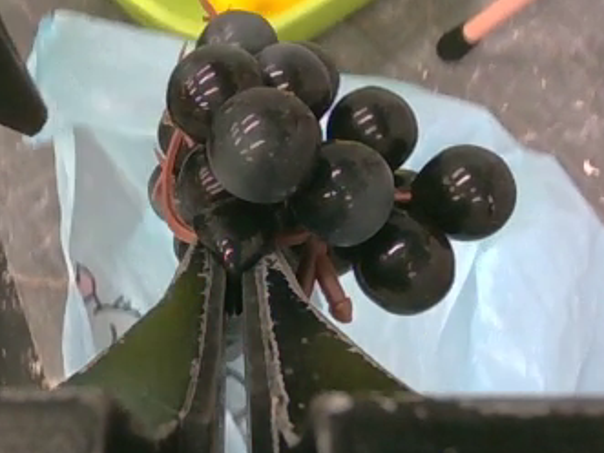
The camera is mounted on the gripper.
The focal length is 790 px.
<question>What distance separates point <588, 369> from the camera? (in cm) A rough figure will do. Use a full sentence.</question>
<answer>Seen from the camera, point <588, 369> lies at a depth of 34cm.</answer>
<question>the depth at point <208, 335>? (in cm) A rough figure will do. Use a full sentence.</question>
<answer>Along the camera's viewing axis, point <208, 335> is 10cm out.</answer>
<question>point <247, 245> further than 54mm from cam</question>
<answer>Yes.</answer>
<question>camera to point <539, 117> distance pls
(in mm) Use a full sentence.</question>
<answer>From where the picture was taken, point <539, 117> is about 514mm away.</answer>
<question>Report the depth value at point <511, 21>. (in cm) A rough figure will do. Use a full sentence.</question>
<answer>The range from the camera to point <511, 21> is 54cm.</answer>
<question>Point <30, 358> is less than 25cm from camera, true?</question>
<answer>No.</answer>
